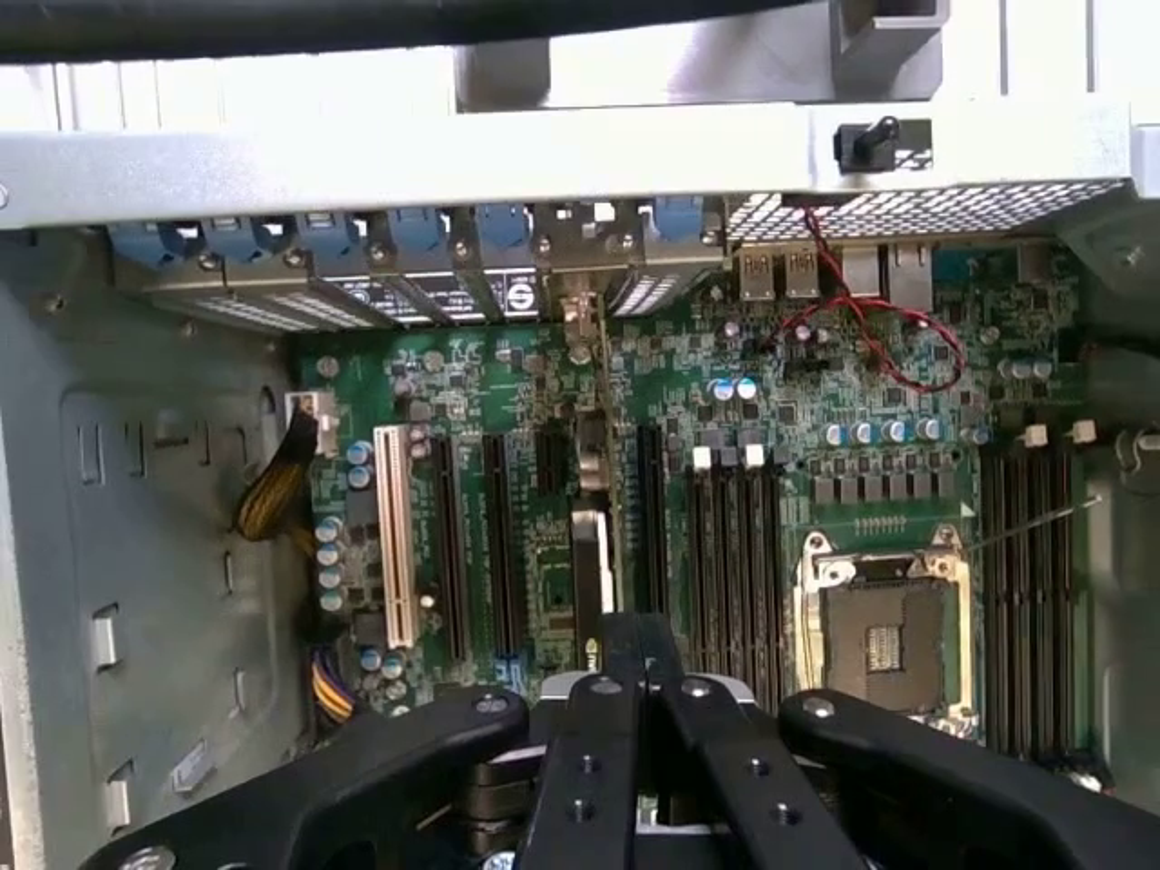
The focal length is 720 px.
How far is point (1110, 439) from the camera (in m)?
0.286
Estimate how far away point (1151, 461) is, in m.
0.269
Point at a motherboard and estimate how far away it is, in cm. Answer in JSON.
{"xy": [722, 470], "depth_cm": 27.7}
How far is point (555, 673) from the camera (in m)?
0.292
